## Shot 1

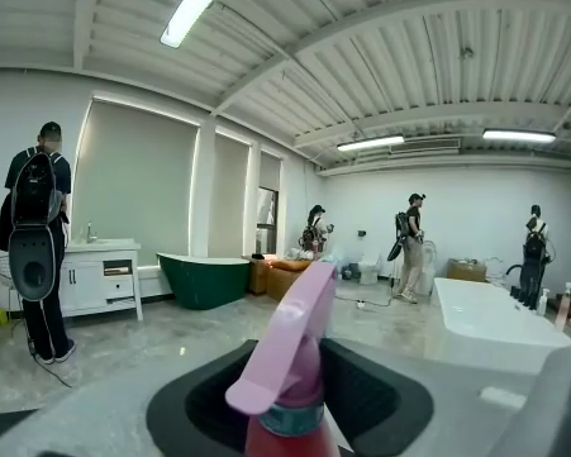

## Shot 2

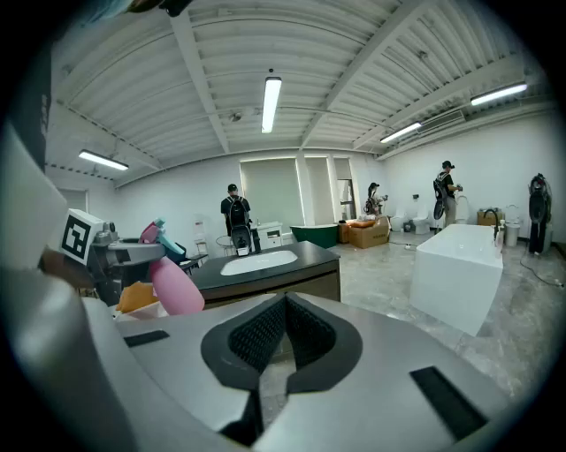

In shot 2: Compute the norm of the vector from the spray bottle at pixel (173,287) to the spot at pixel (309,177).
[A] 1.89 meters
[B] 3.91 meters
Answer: [B]
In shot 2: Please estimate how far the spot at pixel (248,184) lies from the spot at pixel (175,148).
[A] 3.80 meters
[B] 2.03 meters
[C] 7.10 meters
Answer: [B]
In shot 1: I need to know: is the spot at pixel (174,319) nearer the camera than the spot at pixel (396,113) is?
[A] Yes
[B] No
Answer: [A]
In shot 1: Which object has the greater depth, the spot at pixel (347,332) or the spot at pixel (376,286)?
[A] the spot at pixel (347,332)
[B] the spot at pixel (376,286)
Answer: [B]
